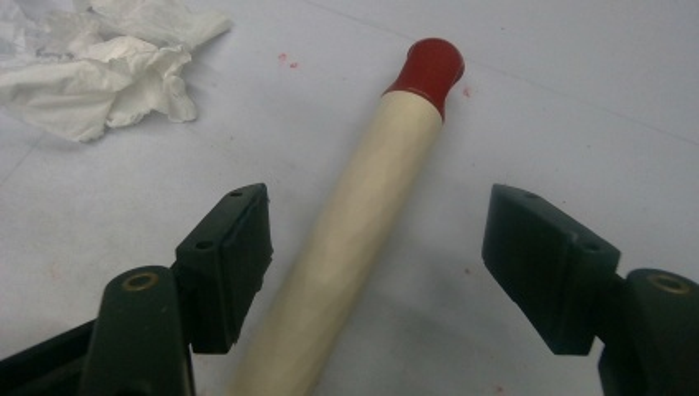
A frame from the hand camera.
Taking depth into account, the spot at [43, 200] and the spot at [559, 155] are 19cm apart.
Taking depth into account, the spot at [340, 43] and the spot at [17, 137] are 12cm apart.
Taking depth into account, the spot at [304, 139] and the spot at [516, 117] are 9cm apart.
The camera is separated from the spot at [417, 25] by 16cm.
The spot at [17, 137] has a depth from the camera of 12cm.
From where the picture was taken, the spot at [304, 139] is about 13cm away.
